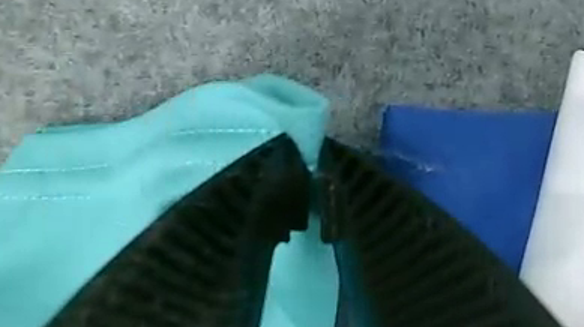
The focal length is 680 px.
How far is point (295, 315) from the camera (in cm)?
15.0
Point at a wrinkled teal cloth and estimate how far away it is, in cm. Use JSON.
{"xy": [78, 189], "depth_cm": 15.7}
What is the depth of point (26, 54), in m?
0.17
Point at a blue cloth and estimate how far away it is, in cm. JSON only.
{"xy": [475, 162], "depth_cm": 16.8}
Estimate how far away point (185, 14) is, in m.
0.17
